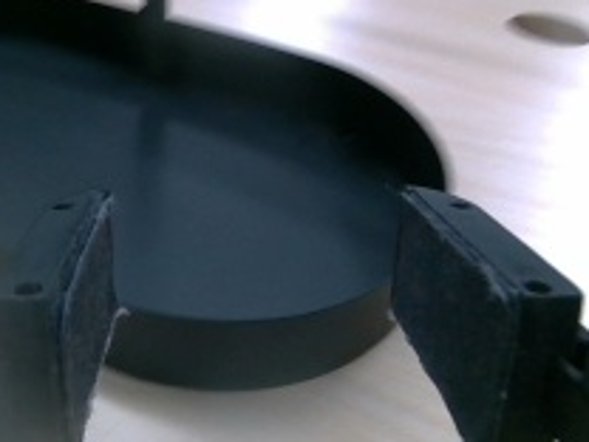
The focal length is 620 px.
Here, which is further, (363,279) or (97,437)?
(363,279)

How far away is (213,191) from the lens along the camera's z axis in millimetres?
231

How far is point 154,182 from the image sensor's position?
9.10 inches

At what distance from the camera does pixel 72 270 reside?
0.242ft

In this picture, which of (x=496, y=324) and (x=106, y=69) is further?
(x=106, y=69)

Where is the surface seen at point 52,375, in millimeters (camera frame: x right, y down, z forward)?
(-28, 18, 69)

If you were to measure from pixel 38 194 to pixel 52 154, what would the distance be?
2.6 cm

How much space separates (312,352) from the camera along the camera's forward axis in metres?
0.167

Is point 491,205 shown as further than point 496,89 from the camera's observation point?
No

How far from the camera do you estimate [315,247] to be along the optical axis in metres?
0.213

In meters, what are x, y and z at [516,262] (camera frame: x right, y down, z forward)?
(0.026, 0.005, 0.080)

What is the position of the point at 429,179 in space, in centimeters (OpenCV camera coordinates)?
(4.5, -1.4, 21.9)

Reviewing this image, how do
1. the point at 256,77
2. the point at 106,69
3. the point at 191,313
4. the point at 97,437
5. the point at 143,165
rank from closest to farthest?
the point at 97,437
the point at 191,313
the point at 143,165
the point at 256,77
the point at 106,69

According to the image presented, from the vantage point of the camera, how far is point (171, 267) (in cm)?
19.9

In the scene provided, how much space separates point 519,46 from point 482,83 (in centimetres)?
6.2

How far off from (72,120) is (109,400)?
0.469 feet

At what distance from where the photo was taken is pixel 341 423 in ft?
0.550

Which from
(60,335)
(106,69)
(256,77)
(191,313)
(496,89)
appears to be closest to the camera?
(60,335)

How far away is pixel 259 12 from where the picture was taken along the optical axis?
0.388m

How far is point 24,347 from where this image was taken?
6.7 cm

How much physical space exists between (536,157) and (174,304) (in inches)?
7.14

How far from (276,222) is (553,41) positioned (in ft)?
0.837
